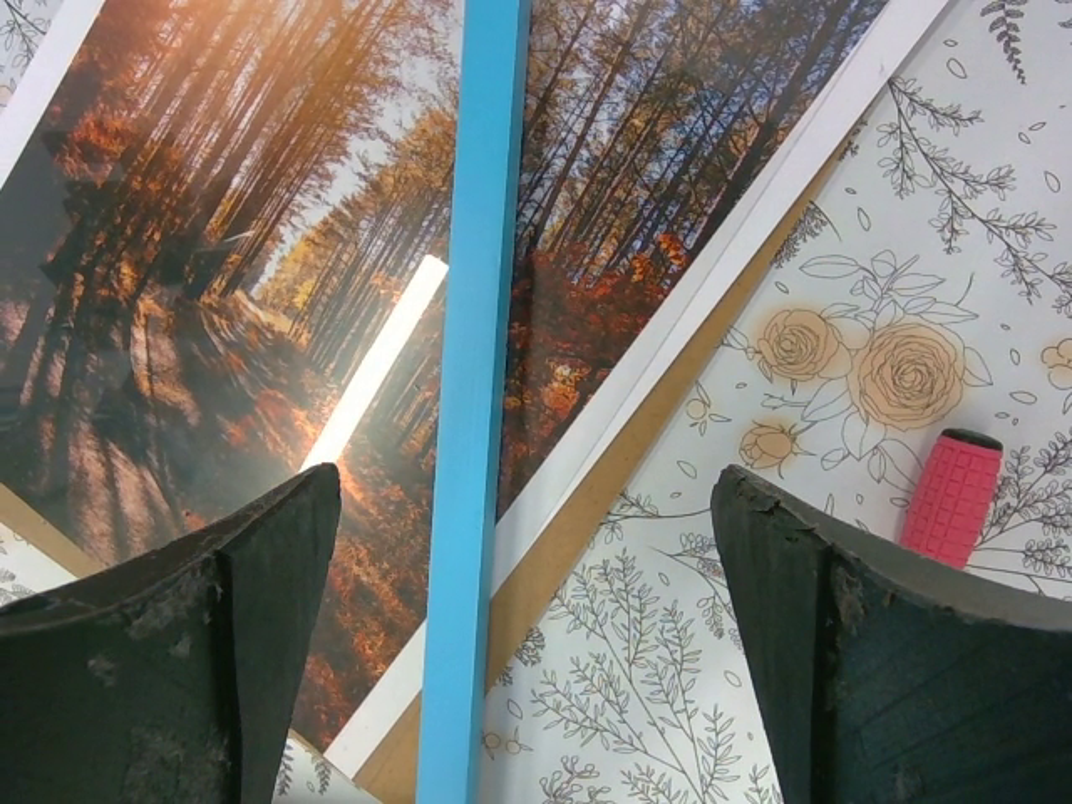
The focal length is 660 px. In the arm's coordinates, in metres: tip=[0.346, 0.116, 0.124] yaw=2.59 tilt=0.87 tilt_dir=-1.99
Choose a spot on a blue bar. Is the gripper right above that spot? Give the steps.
Blue bar: pixel (478, 486)
Spot straight below the gripper: (567, 441)
Gap right in the picture: about -0.031 m
Gap up in the picture: about -0.016 m
Picture right, in the arm's axes = (cos(yaw), sin(yaw)) = (cos(2.59), sin(2.59)) = (-0.852, 0.524)
Picture up, in the arm's axes = (-sin(yaw), cos(yaw)) = (-0.524, -0.852)
Move = gap right * picture right + gap up * picture up = -0.031 * (-0.852, 0.524) + (-0.016) * (-0.524, -0.852) = (0.035, -0.003) m
Target = tip + move = (0.346, 0.116) + (0.035, -0.003) = (0.381, 0.113) m
Length of the move = sqrt(0.035^2 + (-0.003)^2) = 0.035 m
Lined up (within 0.02 m)? 0.035 >= 0.02, so no
